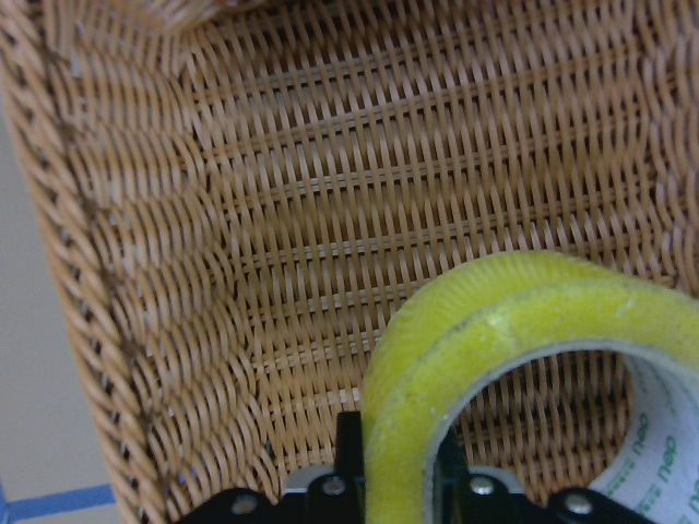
* **distance from fingertips to the tape located at (500, 311):** 6.1 cm
